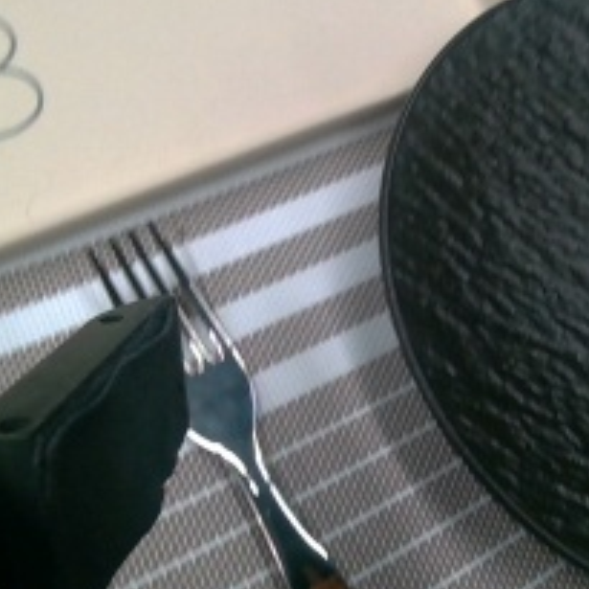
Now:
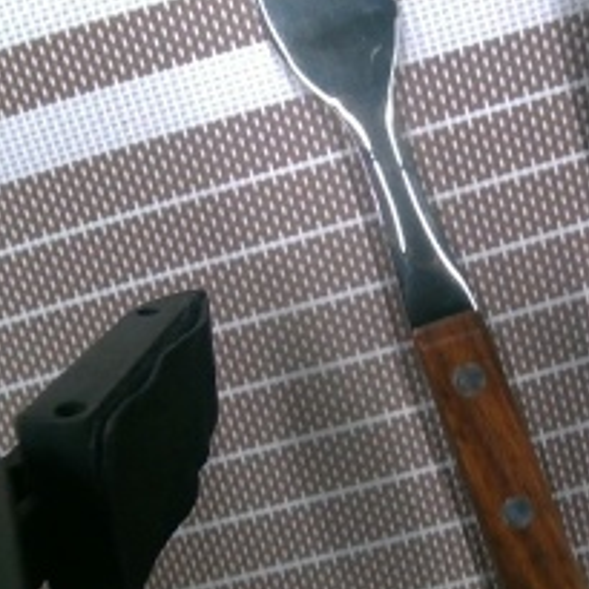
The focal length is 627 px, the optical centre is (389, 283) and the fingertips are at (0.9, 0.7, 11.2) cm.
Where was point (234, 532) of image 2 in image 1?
out of view
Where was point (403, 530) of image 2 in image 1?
out of view
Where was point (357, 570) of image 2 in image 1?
out of view
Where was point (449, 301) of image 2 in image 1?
[319, 570]
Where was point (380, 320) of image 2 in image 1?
out of view
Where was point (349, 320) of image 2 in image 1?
out of view
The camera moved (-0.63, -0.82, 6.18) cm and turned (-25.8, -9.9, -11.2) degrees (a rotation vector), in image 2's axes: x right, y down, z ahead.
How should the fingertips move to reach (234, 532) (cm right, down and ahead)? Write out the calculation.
Match in image 1: out of view, so can't triangulate
Depth: about 13.0 cm
Right of the camera = (x - centre x) * depth / focal length = (234 - 389) * 13.0 / 627 = -3.2 cm
Down from the camera = (y - centre y) * depth / focal length = (532 - 283) * 13.0 / 627 = 5.2 cm
From the fingertips = (right, down, depth) - fingertips = (-3.2, 5.2, 13.0) - (0.9, 0.7, 11.2) = (-4.1, 4.5, 1.8) cm
Would the fingertips close on that exact spot? no
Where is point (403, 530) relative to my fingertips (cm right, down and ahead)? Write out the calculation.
Match in image 1: out of view, so can't triangulate
Depth: about 13.0 cm
Right of the camera = (x - centre x) * depth / focal length = (403 - 389) * 13.0 / 627 = 0.3 cm
Down from the camera = (y - centre y) * depth / focal length = (530 - 283) * 13.0 / 627 = 5.1 cm
From the fingertips = (right, down, depth) - fingertips = (0.3, 5.1, 13.0) - (0.9, 0.7, 11.2) = (-0.6, 4.4, 1.8) cm
Would the fingertips close on that exact spot? no
